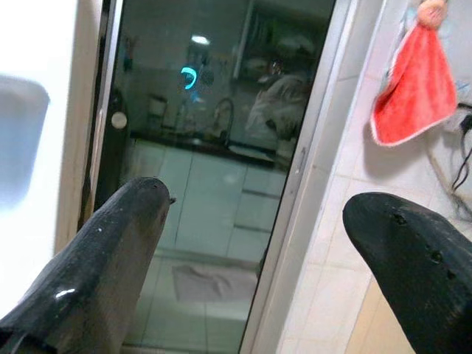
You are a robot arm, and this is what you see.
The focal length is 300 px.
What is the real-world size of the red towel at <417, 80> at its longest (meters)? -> ~0.239m
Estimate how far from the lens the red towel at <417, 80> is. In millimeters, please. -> ~696mm
